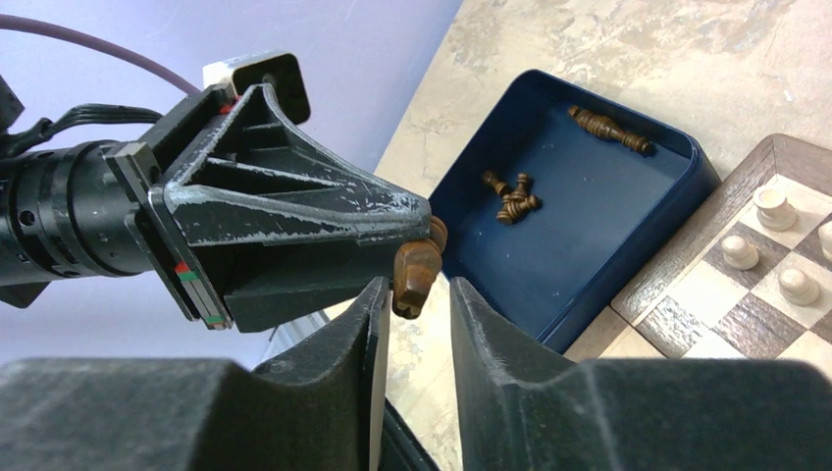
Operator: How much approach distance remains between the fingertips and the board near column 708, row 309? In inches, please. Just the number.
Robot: 1.6
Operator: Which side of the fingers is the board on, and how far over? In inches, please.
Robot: 6.6 right
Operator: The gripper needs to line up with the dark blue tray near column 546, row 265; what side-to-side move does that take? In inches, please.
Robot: 4.2 right
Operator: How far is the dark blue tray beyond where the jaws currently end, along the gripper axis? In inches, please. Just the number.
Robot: 5.1
